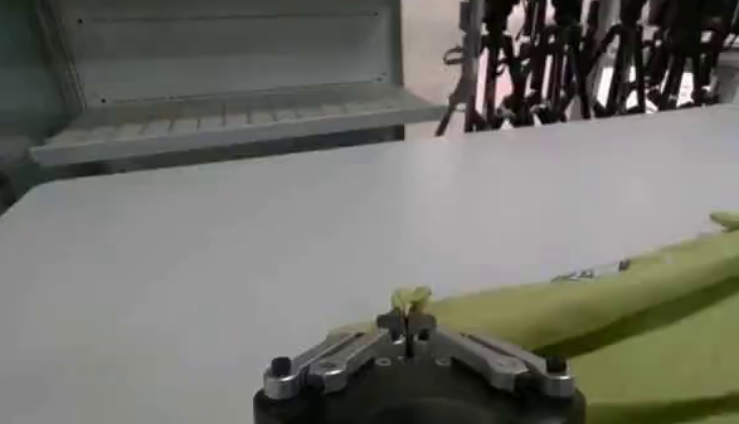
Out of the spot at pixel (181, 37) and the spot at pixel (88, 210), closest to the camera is the spot at pixel (88, 210).
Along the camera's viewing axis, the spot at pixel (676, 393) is 206 mm out.
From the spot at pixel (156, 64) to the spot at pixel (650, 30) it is 1677 mm.
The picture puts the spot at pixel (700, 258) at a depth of 288 mm.
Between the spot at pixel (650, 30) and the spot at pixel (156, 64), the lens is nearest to the spot at pixel (156, 64).
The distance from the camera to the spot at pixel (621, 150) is 545 mm.
